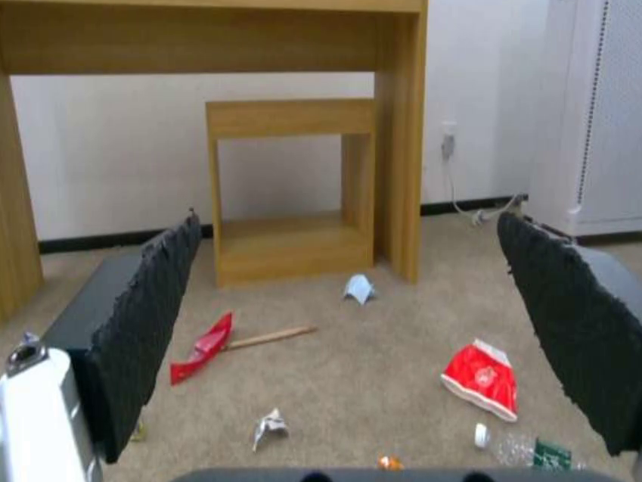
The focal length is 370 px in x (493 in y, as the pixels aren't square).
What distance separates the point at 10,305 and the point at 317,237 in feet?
3.396

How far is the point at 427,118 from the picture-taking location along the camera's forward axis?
1878mm

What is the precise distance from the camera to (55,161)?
1527 millimetres

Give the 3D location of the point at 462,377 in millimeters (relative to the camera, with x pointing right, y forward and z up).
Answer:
(321, 824, -232)

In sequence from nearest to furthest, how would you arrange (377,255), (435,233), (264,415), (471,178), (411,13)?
(264,415) → (411,13) → (377,255) → (435,233) → (471,178)

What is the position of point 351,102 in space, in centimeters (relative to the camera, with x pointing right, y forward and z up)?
(10.8, 128.3, 37.0)

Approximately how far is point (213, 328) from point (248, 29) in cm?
82.7

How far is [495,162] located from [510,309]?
1.077 meters

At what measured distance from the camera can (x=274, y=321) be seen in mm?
1101

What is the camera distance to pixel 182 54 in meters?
1.290

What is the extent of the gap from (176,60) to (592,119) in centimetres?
160.4

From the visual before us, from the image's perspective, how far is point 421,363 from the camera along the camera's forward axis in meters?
0.925

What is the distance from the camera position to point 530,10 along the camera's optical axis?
1.874 metres

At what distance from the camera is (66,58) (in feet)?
3.985

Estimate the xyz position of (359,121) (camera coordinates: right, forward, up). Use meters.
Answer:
(0.139, 1.299, 0.323)

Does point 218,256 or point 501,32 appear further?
point 501,32

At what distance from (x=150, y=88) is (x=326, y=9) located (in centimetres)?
90.3

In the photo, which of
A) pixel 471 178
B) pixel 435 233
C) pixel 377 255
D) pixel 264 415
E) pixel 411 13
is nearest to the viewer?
pixel 264 415

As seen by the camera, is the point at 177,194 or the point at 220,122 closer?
the point at 220,122

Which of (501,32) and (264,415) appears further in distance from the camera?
(501,32)

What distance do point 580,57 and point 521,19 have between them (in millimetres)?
570

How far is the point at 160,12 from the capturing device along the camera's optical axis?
4.039ft

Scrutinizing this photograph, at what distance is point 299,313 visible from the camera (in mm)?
1133
